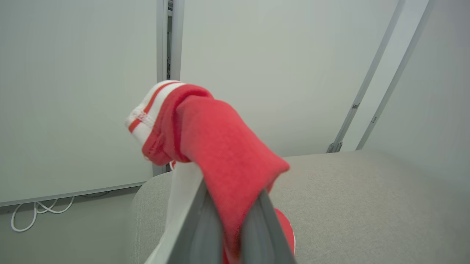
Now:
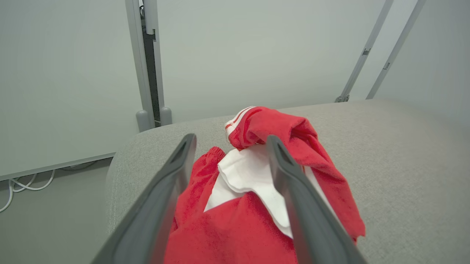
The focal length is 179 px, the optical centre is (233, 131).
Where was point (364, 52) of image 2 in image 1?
[353, 106]
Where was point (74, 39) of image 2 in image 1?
[114, 96]
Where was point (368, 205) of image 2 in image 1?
[326, 252]
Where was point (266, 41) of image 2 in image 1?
[265, 99]
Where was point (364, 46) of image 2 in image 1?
[353, 101]
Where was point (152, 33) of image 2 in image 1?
hidden
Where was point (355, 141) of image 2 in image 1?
[328, 196]
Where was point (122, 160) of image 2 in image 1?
[144, 199]
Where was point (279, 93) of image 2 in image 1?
[277, 139]
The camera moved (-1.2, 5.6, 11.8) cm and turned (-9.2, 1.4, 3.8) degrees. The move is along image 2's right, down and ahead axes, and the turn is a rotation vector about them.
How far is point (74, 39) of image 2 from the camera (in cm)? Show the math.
Same point in image 1: (114, 96)
Lens distortion: too large to triangulate
Estimated depth ≈ 43.5 cm
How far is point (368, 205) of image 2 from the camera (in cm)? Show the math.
Same point in image 1: (326, 252)
Lens distortion: too large to triangulate
Estimated depth ≈ 25.3 cm
